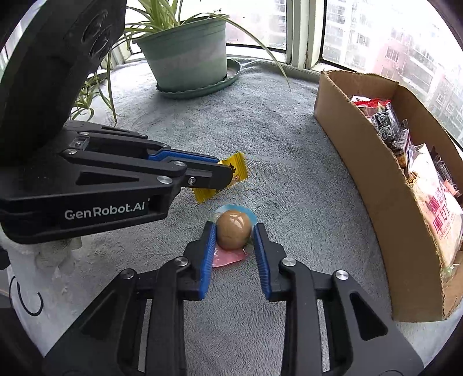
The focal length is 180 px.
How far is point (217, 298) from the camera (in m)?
0.107
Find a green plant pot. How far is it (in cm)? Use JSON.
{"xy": [185, 56], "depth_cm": 18.5}
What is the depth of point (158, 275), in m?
0.064
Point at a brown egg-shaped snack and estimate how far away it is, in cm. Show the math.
Location: (233, 224)
Endpoints: (233, 210), (234, 249)
Size in pixels = sqrt((234 - 233)**2 + (249 - 210)**2) = 39 px
Physical size ~ 2.7 cm
Depth = focal length * physical size / size in pixels = 180 * 2.7 / 39 = 12.5 cm
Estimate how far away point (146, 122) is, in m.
0.224
